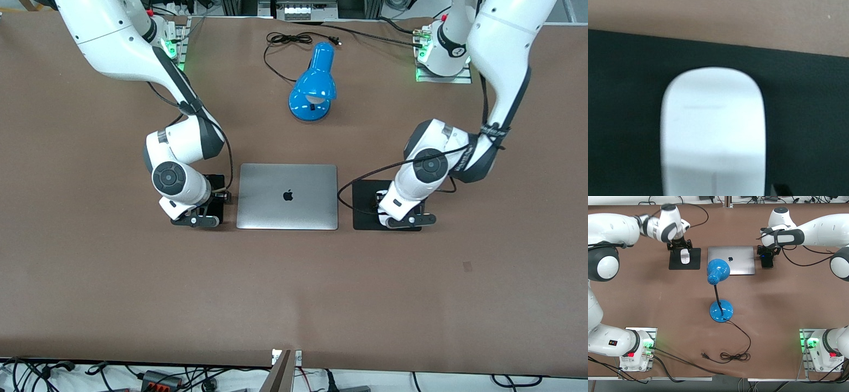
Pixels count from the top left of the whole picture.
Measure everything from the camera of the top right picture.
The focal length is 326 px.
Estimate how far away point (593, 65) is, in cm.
19.7
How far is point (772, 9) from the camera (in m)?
0.186
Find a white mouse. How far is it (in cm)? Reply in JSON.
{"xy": [713, 148], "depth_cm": 18.2}
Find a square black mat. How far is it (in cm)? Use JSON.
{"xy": [601, 116], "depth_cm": 20.4}
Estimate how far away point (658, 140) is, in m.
0.206
